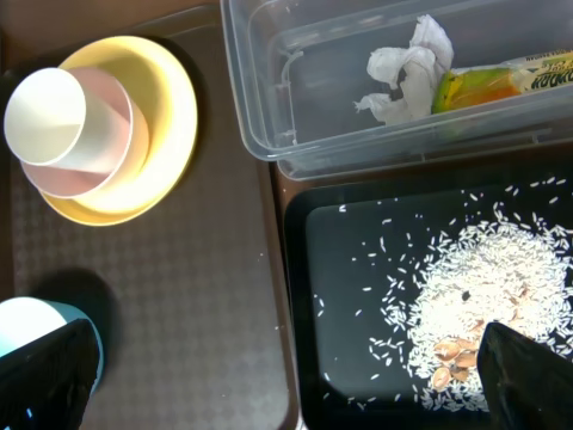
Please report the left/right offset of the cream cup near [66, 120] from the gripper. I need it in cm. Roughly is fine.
17 cm to the left.
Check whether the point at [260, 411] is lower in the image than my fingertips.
Yes.
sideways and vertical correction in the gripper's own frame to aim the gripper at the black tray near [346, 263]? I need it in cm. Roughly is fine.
5 cm to the right, then 10 cm down.
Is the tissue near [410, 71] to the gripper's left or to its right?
Right.
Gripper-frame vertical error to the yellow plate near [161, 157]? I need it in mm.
32 mm down.
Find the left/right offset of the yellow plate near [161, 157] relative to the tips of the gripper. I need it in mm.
116 mm to the left.
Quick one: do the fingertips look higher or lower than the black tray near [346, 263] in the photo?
Lower.
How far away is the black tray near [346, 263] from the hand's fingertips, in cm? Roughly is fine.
23 cm.
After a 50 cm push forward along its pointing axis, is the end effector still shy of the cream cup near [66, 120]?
No.
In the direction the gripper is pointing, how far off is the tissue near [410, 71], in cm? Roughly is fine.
24 cm.
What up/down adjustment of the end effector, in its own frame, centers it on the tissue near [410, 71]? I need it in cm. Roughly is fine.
5 cm up.
